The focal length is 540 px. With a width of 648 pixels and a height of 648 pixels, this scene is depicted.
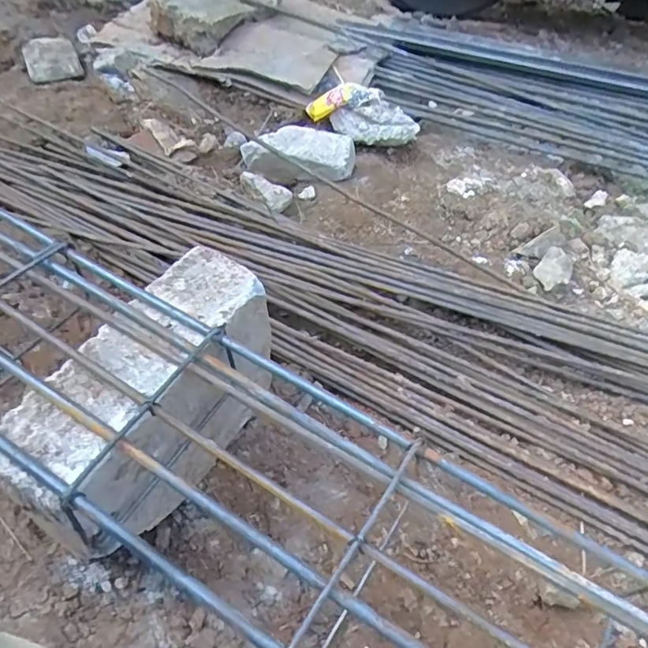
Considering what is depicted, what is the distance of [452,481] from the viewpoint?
65.0 cm

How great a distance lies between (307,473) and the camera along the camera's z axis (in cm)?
66.0

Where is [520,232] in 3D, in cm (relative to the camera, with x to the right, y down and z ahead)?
(34.7, -16.2, 94.9)

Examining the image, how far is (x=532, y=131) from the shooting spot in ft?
3.904

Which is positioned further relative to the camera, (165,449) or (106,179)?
(106,179)

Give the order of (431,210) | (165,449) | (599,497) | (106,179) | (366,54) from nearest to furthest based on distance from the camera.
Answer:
(165,449) → (599,497) → (106,179) → (431,210) → (366,54)

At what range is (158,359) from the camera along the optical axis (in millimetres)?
483

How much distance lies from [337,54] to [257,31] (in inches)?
7.78

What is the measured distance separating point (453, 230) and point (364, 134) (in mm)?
265

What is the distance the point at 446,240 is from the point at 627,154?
0.505 meters

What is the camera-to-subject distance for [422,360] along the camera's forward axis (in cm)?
71.2

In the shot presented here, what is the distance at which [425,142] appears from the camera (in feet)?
3.722

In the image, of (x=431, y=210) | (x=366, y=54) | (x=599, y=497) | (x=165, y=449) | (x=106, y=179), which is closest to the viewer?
(x=165, y=449)

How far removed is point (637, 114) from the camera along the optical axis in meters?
1.319

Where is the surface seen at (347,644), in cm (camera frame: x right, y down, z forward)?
(2.2, 30.6, 51.4)

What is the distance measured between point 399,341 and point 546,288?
11.41 inches

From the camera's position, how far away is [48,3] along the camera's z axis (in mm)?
1276

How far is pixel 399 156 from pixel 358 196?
0.173 m

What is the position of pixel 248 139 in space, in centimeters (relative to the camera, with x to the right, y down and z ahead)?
(-14.2, -34.9, 101.7)

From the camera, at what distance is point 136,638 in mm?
508

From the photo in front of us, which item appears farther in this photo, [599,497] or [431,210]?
[431,210]

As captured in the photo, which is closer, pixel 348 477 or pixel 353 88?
pixel 348 477

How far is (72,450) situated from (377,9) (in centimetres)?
170.4
